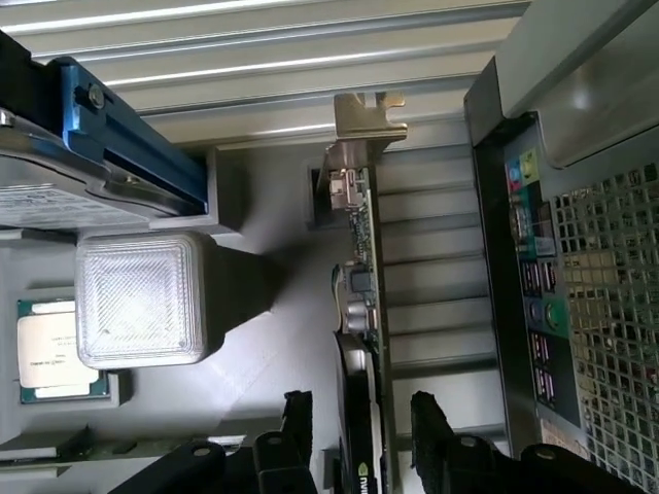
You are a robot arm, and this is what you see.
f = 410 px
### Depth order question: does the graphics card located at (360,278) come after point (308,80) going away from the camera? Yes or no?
No.

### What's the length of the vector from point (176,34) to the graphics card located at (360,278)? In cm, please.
distance from point (176,34) to the graphics card located at (360,278) is roughly 19.5cm

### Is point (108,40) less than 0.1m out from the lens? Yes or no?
No.

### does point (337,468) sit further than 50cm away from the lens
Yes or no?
No.

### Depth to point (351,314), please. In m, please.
Point (351,314) sits 0.155m from the camera.

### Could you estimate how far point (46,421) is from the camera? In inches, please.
Point (46,421) has a depth from the camera of 8.7in.

